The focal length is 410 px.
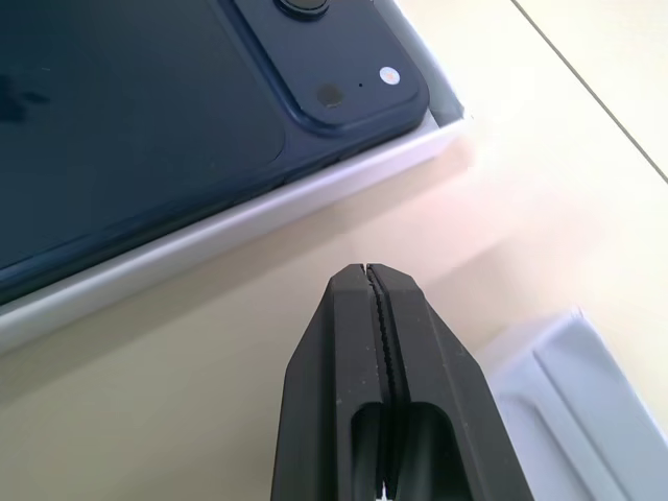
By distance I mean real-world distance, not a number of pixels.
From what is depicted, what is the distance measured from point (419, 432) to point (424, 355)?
0.44 inches

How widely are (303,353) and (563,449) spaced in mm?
99

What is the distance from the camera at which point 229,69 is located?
11.0 cm

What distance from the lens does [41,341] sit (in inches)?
3.79

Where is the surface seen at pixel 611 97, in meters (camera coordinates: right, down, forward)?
(0.126, -0.068, 0.182)

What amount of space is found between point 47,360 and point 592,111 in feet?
0.708

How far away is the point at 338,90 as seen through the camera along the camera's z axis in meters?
0.116

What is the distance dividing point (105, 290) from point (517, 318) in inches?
4.71

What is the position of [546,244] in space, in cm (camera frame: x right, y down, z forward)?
(7.7, -0.2, 14.5)

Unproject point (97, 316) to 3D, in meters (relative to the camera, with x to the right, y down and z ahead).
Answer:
(-0.057, 0.016, 0.101)

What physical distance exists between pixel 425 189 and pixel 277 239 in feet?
0.178

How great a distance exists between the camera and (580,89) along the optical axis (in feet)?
0.589

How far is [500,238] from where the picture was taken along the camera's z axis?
141 mm

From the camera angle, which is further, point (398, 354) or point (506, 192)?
point (506, 192)

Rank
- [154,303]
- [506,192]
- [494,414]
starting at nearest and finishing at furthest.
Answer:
[494,414] < [154,303] < [506,192]

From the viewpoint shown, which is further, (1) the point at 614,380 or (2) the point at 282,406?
(1) the point at 614,380

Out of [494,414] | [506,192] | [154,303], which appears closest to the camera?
[494,414]

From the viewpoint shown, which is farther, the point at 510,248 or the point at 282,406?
the point at 510,248

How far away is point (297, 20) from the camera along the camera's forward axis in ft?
0.389

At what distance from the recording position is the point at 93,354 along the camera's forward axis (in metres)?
0.098

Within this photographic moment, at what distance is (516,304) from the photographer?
0.134 metres

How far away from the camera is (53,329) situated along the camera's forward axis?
3.81 inches

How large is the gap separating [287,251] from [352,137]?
3.7cm
